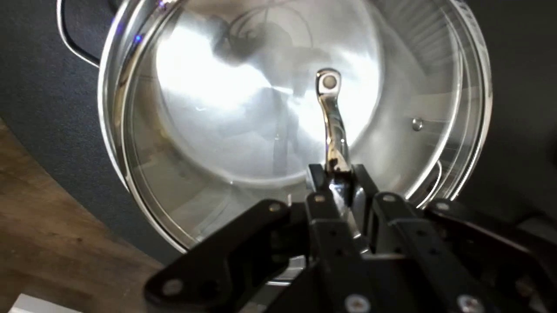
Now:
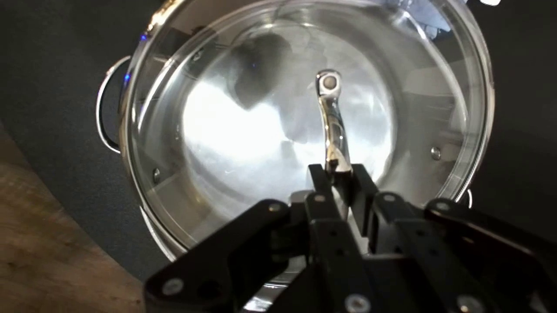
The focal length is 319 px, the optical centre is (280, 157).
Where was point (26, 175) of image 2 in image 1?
out of view
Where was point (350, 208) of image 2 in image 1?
moved
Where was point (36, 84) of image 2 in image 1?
out of view
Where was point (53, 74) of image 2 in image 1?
out of view
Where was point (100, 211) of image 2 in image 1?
[51, 127]
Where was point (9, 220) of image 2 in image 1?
out of view
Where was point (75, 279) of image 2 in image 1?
[7, 210]
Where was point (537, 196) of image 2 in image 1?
[493, 174]
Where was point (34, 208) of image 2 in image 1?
out of view
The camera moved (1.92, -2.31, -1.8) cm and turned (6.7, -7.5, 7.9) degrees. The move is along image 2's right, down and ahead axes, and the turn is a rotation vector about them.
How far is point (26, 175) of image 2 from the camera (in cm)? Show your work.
In image 1: out of view, so can't triangulate
Depth by eye: about 102.8 cm
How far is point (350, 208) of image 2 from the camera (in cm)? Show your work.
In image 1: it moved, so can't triangulate
Depth by eye: about 16.4 cm
